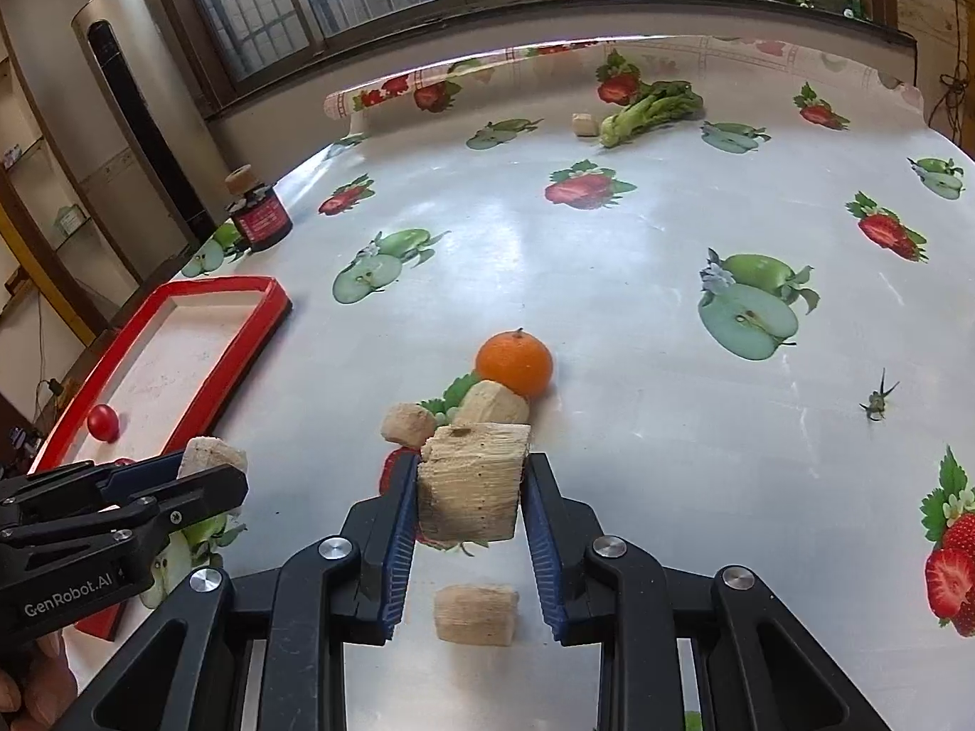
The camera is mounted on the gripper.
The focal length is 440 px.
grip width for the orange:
3.5 centimetres.
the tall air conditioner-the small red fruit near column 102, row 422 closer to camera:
The small red fruit.
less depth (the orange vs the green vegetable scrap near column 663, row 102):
The orange.
